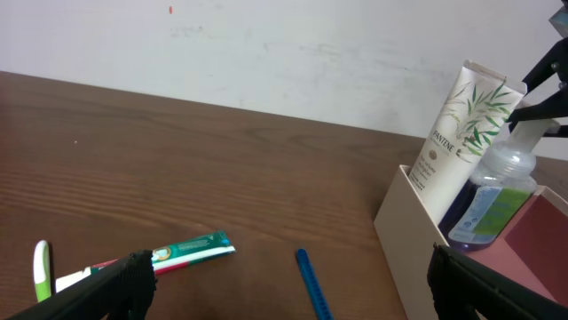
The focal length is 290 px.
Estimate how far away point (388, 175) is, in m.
0.480
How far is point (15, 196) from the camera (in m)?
0.305
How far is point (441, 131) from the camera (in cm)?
27.2
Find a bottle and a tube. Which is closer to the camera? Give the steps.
Bottle: at (500, 187), depth ~ 27.3 cm
Tube: at (485, 94), depth ~ 23.5 cm
Comparison: 23.5 < 27.3
Closer: tube
